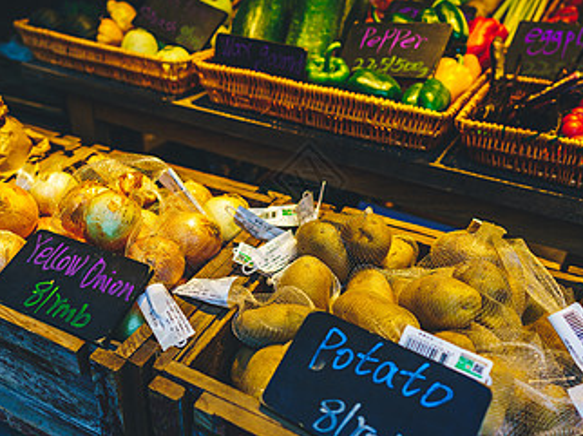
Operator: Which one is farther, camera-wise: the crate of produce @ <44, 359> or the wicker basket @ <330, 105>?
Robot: The wicker basket.
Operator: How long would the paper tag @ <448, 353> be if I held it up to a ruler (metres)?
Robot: 0.089 m.
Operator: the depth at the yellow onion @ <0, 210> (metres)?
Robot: 0.788 m.
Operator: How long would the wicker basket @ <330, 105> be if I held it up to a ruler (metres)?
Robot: 0.384 m.
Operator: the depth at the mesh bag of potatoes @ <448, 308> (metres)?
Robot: 0.636 m.
